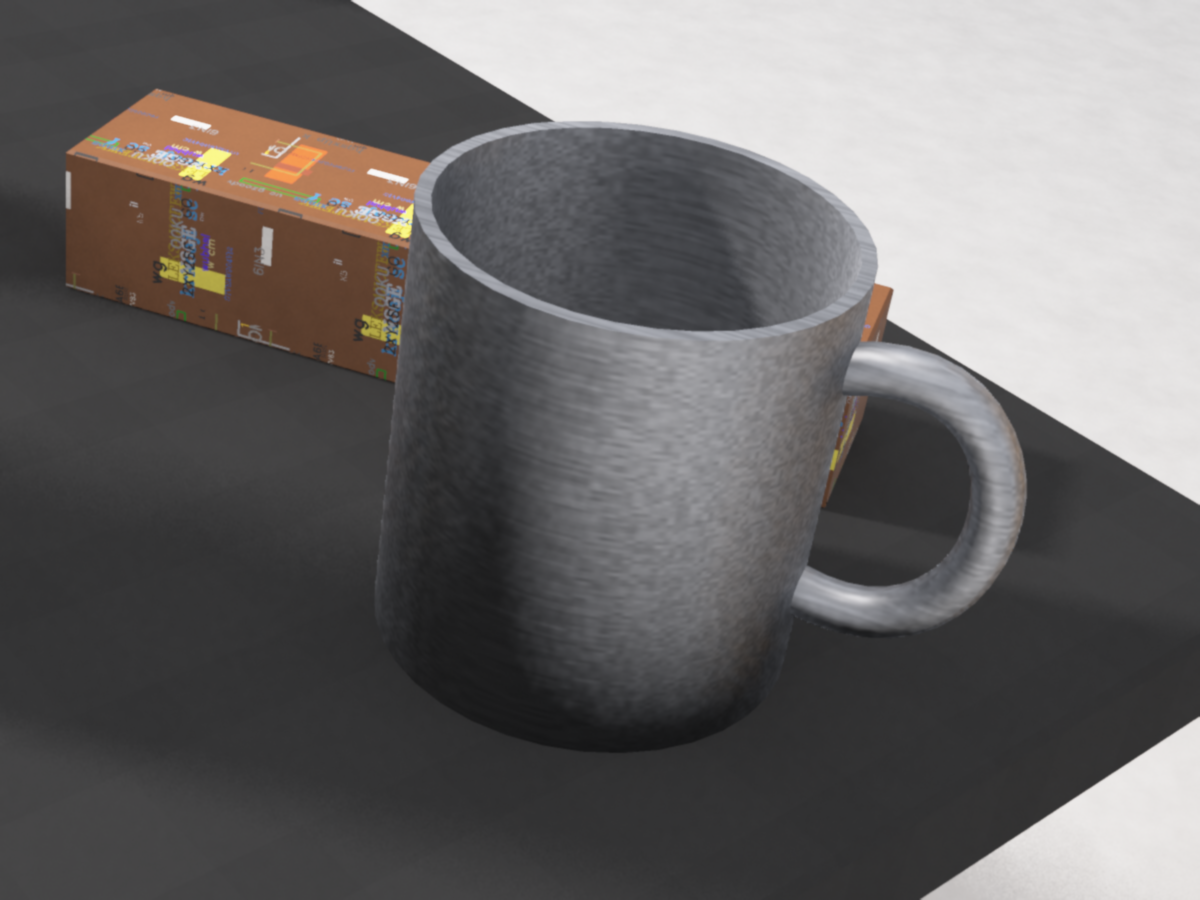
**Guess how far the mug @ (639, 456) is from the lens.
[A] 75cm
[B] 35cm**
B

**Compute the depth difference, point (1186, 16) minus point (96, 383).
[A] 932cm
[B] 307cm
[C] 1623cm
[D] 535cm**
B

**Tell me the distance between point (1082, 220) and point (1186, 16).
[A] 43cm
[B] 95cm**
B

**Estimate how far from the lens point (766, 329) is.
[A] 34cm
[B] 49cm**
A

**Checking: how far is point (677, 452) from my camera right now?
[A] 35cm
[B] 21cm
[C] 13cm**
A

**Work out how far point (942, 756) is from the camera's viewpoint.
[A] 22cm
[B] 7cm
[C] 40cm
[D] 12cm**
C

